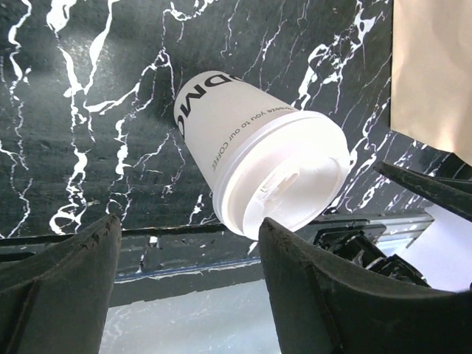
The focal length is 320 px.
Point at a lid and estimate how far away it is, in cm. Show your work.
Position in the image: (285, 177)
Edges: (236, 232), (331, 121)
Apparent span = √((331 − 236)² + (232 − 121)²) = 146 px
True span ≈ 8.2 cm
Depth = focal length × true span ÷ apparent span = 320 × 8.2 ÷ 146 = 18.0 cm
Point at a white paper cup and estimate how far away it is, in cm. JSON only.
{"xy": [269, 151], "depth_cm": 16.6}
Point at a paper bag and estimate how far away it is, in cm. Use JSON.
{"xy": [452, 36], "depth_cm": 27.0}
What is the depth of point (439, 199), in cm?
14.0
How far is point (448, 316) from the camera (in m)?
0.04
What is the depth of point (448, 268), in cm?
68.8
